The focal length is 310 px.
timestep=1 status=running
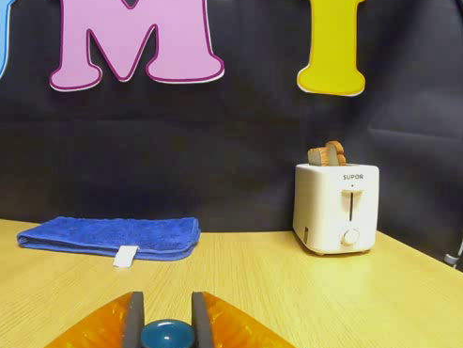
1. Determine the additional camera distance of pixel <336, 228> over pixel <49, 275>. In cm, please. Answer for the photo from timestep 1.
Compared with pixel <49, 275>, pixel <336, 228> is farther from the lens by 9.8 centimeters.
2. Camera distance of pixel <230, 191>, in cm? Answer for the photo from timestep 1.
The camera sees pixel <230, 191> at a depth of 68.1 centimeters.
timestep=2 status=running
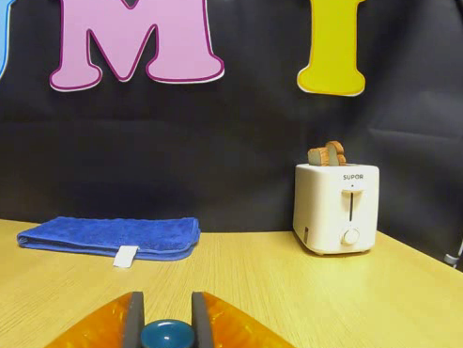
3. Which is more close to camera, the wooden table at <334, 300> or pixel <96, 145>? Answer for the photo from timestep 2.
Looking at the wooden table at <334, 300> and pixel <96, 145>, what sits nearer the lens is the wooden table at <334, 300>.
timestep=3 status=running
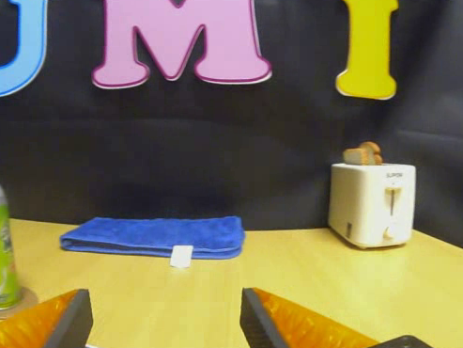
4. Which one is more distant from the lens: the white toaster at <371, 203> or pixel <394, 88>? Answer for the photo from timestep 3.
Between the white toaster at <371, 203> and pixel <394, 88>, the more distant from the lens is pixel <394, 88>.
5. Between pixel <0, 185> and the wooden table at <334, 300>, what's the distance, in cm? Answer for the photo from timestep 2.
Straight-line distance, pixel <0, 185> to the wooden table at <334, 300>: 80.6 centimeters.
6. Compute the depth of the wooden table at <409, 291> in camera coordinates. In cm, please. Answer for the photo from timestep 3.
The wooden table at <409, 291> has a depth from the camera of 33.7 centimeters.
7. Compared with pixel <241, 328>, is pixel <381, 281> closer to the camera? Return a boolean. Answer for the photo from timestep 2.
False
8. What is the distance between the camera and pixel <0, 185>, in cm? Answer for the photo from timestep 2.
Pixel <0, 185> has a depth from the camera of 62.7 centimeters.
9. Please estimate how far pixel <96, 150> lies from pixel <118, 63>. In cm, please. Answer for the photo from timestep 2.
The estimated distance from pixel <118, 63> to pixel <96, 150> is 22.8 centimeters.
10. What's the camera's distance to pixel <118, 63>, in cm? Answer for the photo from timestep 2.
The depth at pixel <118, 63> is 57.3 centimeters.
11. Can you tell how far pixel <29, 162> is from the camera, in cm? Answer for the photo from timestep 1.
The picture puts pixel <29, 162> at a depth of 62.0 centimeters.
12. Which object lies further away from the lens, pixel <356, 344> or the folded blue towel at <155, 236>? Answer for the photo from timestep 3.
Of pixel <356, 344> and the folded blue towel at <155, 236>, the one sitting further away is the folded blue towel at <155, 236>.
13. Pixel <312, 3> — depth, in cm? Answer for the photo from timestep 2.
From where the picture was taken, pixel <312, 3> is about 54.0 centimeters away.
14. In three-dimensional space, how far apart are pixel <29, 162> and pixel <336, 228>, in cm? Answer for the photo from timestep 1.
Going straight from pixel <29, 162> to pixel <336, 228> covers 69.8 centimeters.
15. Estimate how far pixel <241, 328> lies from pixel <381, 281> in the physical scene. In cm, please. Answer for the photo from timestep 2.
Straight-line distance, pixel <381, 281> to pixel <241, 328>: 36.2 centimeters.
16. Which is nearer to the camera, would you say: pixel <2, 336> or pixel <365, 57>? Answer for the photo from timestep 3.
Of pixel <2, 336> and pixel <365, 57>, the lower depth value goes to pixel <2, 336>.
